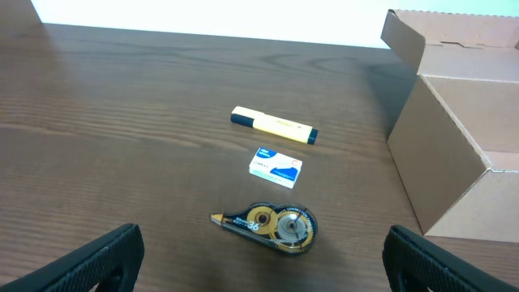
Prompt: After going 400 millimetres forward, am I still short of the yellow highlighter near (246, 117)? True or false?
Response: false

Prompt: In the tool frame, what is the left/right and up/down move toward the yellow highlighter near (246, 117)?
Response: Shift 2.0 centimetres to the left and 4.7 centimetres down.

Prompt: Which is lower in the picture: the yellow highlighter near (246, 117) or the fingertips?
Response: In the picture, the fingertips appear lower than the yellow highlighter near (246, 117).

